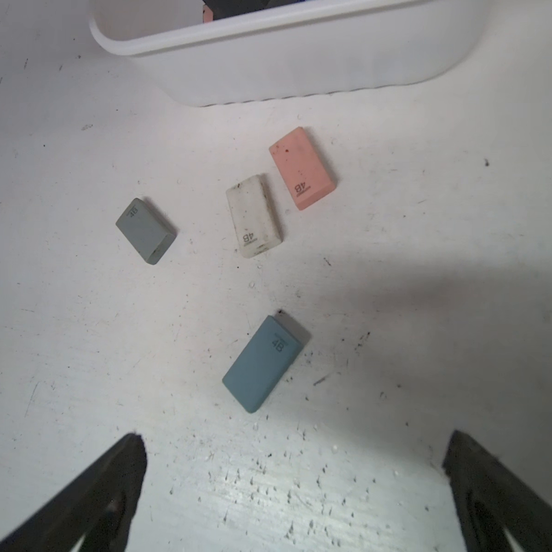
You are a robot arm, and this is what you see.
The along-axis distance from the fingertips to the blue eraser at (265, 359) works out to 7 centimeters.
The lateral shift required before the jaws line up with the dark grey eraser at (149, 232) is 10 centimeters to the left.
Only counting the approach direction, the dark grey eraser at (149, 232) is forward of the fingertip plane by 14 centimeters.
For pointing at the white eraser at (256, 228), the required shift in the wrist image is up.
Viewed through the wrist-mounted camera, the pink eraser at (308, 182) is displaced vertically from the gripper's boresight by 5 centimeters up.
The lateral correction needed for the white eraser at (256, 228) is to the left.
From the hand's current position, the blue eraser at (265, 359) is to the left.
